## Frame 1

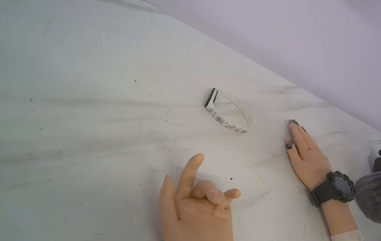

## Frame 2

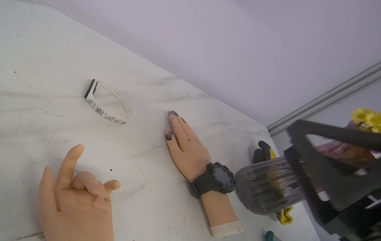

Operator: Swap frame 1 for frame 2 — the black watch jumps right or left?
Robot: left
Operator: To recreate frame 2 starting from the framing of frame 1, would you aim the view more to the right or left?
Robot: right
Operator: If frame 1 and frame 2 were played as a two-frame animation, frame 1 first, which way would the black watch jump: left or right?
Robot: left
